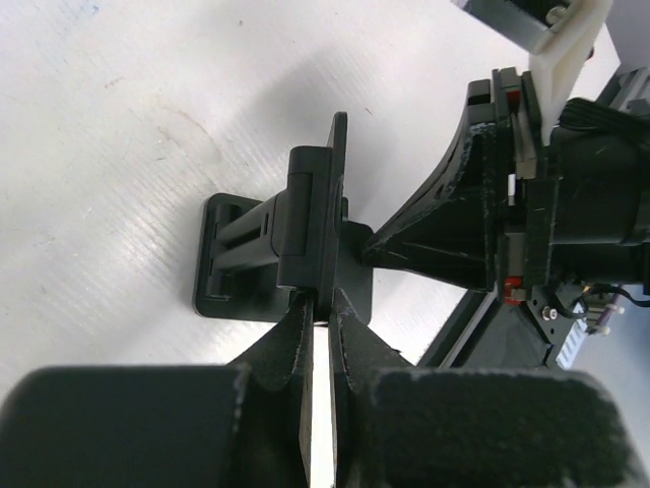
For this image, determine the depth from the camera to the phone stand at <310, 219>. roughly 12.6 cm
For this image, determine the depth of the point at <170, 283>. roughly 21.4 cm
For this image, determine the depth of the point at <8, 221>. roughly 17.9 cm
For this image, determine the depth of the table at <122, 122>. roughly 20.3 cm
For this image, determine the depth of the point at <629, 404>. roughly 47.8 cm
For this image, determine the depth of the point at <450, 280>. roughly 23.2 cm
